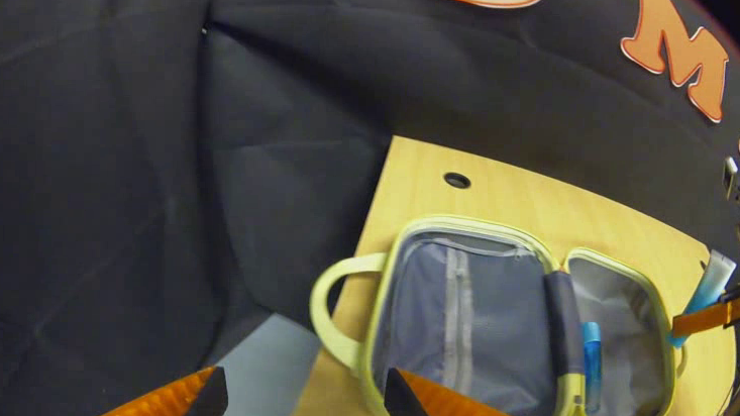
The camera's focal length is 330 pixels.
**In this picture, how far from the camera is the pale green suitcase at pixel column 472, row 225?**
43 centimeters

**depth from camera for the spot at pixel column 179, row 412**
8 centimeters

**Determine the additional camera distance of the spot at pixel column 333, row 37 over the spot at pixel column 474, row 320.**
22 centimeters

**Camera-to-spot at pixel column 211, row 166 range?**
64 centimeters

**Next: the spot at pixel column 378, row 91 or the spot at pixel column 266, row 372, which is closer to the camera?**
The spot at pixel column 378, row 91

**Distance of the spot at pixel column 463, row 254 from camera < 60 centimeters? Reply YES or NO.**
YES

